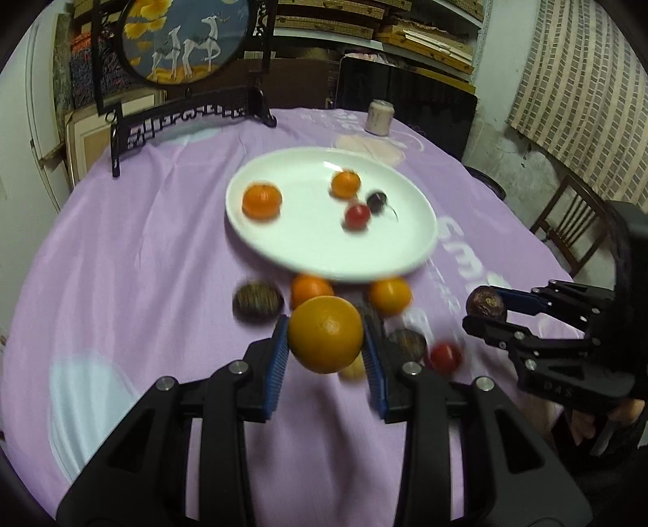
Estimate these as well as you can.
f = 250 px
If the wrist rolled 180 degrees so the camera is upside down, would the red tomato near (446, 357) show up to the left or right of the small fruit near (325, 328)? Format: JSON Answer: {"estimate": "left"}
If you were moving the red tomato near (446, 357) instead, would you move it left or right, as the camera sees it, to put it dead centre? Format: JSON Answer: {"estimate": "left"}
